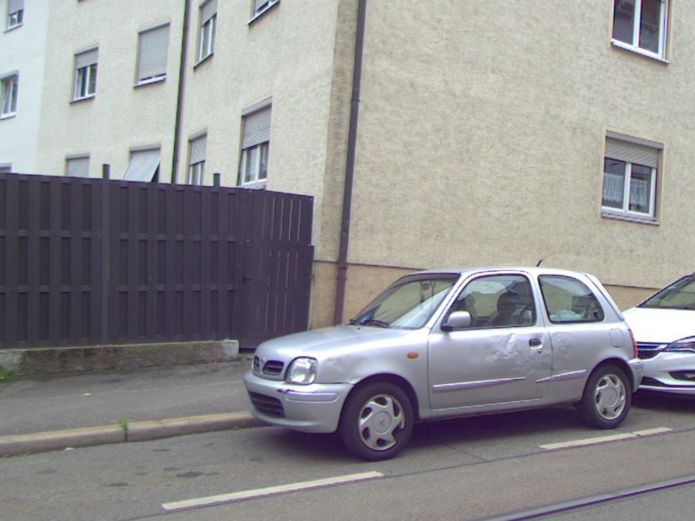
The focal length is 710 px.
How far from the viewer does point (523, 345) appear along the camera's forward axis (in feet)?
18.9

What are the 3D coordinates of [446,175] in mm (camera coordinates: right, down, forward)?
(1445, -1189, 10134)

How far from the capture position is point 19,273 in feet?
25.5

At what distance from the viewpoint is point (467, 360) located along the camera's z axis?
218 inches

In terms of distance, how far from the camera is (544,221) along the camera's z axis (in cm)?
1102

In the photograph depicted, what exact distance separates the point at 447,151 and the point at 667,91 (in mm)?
4959

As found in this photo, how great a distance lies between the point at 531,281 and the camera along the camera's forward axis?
6.13 m

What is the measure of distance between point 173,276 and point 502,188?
505 centimetres

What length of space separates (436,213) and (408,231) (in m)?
0.53

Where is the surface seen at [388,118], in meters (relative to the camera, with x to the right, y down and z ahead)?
(0.57, -1.87, 9.64)

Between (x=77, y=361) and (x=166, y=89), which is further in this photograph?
(x=166, y=89)

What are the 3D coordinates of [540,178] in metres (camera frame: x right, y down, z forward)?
(3.06, -1.24, 10.98)

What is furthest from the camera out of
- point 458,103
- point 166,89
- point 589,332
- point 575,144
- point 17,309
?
point 166,89

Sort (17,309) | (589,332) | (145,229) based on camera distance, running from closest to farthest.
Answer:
(589,332), (17,309), (145,229)

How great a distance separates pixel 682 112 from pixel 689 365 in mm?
7154

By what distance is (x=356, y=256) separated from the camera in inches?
374

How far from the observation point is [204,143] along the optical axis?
1384cm

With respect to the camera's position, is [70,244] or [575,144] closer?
[70,244]

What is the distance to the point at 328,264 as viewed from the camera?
30.5ft

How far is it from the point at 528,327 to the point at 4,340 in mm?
5457

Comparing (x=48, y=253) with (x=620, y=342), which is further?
(x=48, y=253)

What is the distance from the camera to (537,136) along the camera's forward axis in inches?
430

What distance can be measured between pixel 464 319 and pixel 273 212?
4064 millimetres
